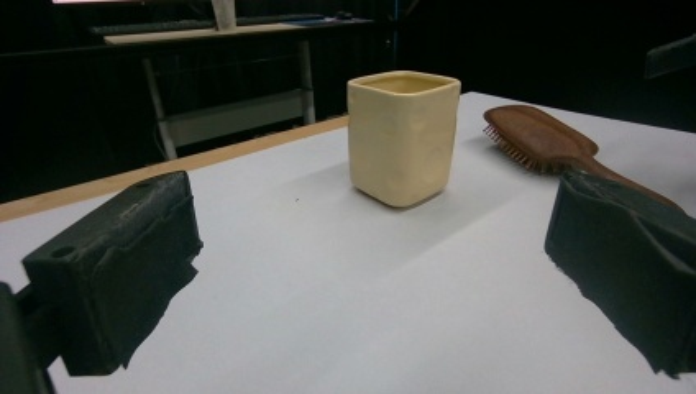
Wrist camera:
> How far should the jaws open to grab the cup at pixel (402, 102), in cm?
9.8 cm
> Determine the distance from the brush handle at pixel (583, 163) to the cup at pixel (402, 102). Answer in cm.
20.9 cm
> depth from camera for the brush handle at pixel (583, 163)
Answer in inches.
14.0 in
